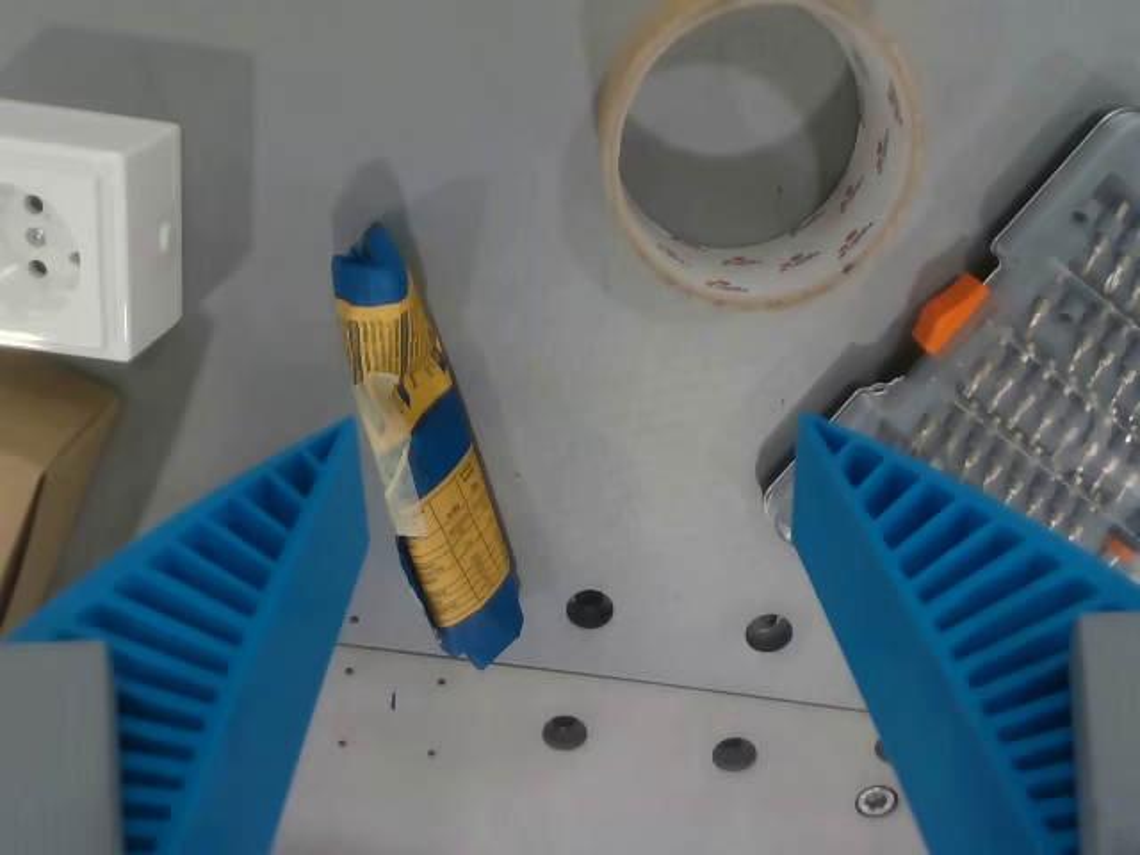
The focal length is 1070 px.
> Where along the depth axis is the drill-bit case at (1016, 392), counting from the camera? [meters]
0.356 m
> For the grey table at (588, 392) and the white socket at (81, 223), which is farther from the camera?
The grey table
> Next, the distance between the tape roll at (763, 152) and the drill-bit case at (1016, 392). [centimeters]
11.5 cm
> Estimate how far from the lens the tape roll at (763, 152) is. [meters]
0.339 m
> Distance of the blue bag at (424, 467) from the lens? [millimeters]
349 mm
